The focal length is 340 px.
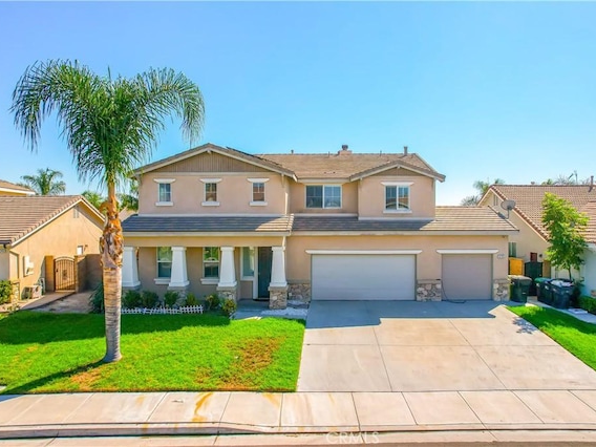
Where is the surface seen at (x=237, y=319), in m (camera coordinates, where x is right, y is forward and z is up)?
(-2.18, 12.30, -3.45)

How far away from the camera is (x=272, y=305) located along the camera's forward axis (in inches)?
539

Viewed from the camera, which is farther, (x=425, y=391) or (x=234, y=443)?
(x=425, y=391)

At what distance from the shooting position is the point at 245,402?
6.97 m

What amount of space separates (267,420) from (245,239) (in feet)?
26.9

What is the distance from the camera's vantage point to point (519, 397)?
7.49m

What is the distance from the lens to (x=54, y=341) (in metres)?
9.92

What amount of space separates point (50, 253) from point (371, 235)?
16.4m

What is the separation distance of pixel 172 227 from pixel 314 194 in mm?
6717

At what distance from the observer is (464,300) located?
15069 mm

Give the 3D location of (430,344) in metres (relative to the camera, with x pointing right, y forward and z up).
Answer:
(3.87, 10.20, -3.55)

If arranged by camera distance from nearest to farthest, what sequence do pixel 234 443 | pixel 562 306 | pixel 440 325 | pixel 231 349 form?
pixel 234 443 → pixel 231 349 → pixel 440 325 → pixel 562 306

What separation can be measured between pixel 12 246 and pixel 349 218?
15.2m

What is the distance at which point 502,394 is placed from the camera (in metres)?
7.60

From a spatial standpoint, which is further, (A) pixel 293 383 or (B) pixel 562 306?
(B) pixel 562 306

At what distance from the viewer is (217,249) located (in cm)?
1496

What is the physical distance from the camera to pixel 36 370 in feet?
26.6

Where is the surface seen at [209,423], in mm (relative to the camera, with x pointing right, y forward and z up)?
(-1634, 6260, -3671)

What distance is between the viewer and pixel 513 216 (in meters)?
21.0

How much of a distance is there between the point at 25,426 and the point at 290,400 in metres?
4.94

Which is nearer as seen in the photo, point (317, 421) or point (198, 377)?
point (317, 421)

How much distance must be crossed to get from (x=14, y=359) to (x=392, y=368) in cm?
982

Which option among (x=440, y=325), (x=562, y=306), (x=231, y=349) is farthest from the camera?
(x=562, y=306)
